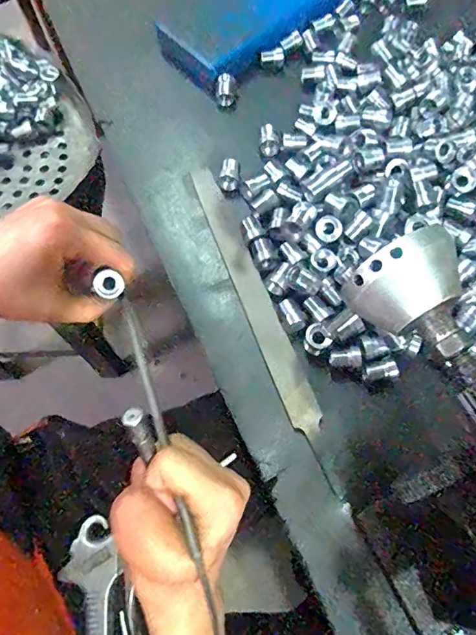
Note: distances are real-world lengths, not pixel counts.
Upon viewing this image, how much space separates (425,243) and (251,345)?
0.644 ft

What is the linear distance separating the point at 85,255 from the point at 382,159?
26.7cm

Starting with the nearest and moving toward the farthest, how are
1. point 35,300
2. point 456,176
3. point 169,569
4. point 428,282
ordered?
point 428,282 → point 169,569 → point 35,300 → point 456,176

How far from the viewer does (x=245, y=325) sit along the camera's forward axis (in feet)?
1.229

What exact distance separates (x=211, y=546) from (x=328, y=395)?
15.0cm

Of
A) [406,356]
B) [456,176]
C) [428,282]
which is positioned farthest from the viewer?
[456,176]

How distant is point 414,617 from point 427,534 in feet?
0.167

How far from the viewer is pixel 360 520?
317 mm

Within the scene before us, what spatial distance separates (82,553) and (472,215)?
427mm

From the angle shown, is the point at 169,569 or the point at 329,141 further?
the point at 329,141

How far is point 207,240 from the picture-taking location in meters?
0.402

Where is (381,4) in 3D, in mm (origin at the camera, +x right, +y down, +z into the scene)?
(163, -354, 521)

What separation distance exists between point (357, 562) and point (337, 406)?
0.344ft

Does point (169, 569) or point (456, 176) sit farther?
point (456, 176)

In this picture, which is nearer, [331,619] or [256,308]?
[331,619]

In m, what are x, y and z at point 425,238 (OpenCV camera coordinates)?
(0.078, -0.033, 0.191)

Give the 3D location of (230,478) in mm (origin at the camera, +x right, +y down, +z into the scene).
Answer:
(-4, 90, 258)

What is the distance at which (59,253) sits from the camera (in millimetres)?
287

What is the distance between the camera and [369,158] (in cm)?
40.4

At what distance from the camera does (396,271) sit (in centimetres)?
19.2

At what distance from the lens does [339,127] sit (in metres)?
0.420

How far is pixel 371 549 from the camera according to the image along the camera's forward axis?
31.1 cm

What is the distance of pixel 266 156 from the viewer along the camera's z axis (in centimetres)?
43.5
